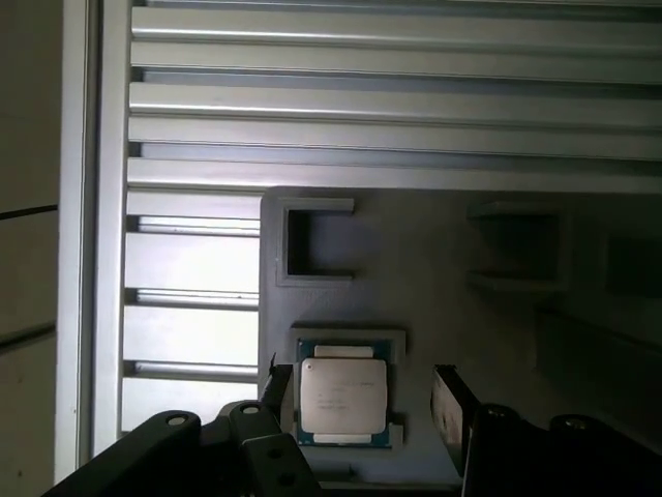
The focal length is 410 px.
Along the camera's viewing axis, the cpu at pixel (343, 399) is 19.9 centimeters out.
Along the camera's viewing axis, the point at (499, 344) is 21.2 centimeters out.
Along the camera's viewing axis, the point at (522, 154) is 21.5 centimeters out.
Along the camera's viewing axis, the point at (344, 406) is 19.9 centimeters out.
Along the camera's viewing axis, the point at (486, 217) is 20.4 centimeters out.
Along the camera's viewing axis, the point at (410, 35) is 21.4 centimeters out.
